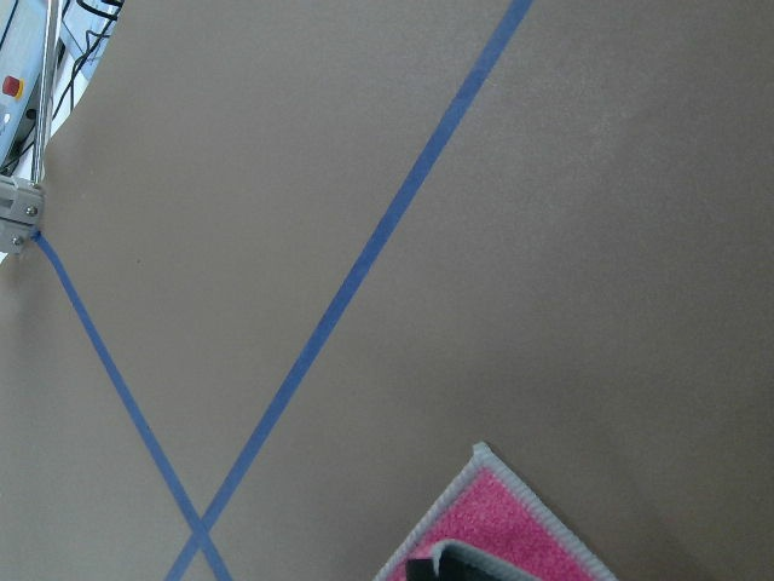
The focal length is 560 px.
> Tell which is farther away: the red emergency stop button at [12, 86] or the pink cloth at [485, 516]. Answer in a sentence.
It would be the red emergency stop button.
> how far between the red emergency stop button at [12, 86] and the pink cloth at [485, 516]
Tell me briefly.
94.7 centimeters or so.
